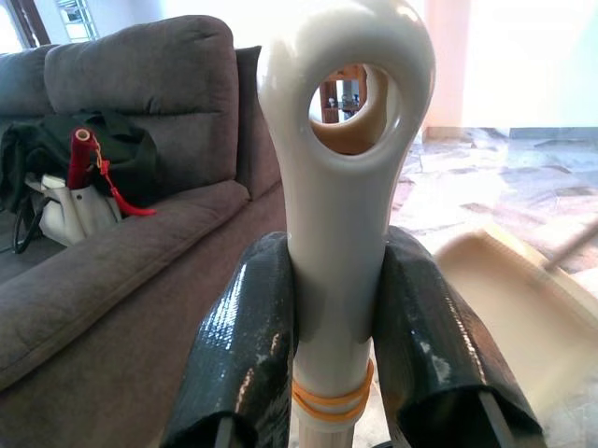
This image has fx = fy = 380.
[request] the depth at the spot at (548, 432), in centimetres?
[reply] Maybe 82.3 centimetres.
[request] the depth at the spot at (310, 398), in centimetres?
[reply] Looks like 9.9 centimetres.
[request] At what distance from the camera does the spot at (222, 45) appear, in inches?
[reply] 34.9 inches or so.
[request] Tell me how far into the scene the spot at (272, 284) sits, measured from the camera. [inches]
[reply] 2.8 inches from the camera.
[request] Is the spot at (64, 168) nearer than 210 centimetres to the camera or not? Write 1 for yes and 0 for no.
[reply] 1
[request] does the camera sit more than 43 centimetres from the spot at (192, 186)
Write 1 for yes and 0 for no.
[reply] 1
